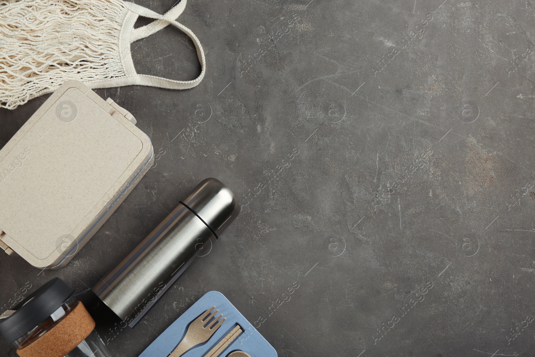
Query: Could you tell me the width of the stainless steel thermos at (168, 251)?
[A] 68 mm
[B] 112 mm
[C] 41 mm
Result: [A]
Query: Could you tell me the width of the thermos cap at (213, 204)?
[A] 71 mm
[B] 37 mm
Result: [A]
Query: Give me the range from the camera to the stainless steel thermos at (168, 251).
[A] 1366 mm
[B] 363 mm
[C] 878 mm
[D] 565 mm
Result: [D]
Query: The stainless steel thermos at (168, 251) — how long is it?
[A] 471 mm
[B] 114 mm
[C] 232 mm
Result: [C]
